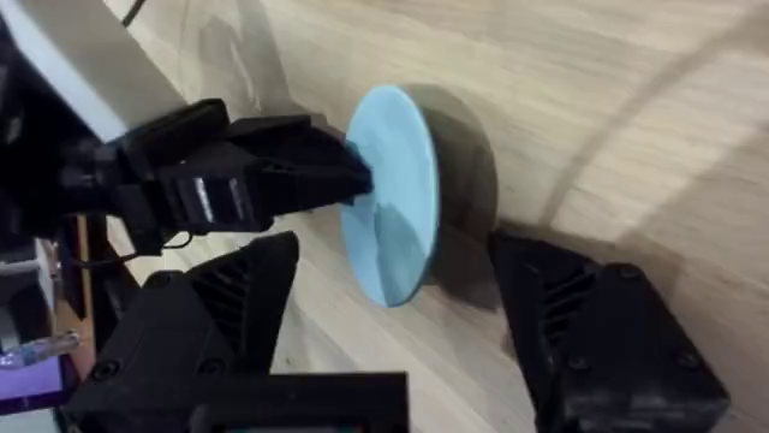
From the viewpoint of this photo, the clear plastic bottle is 115.8 cm away.
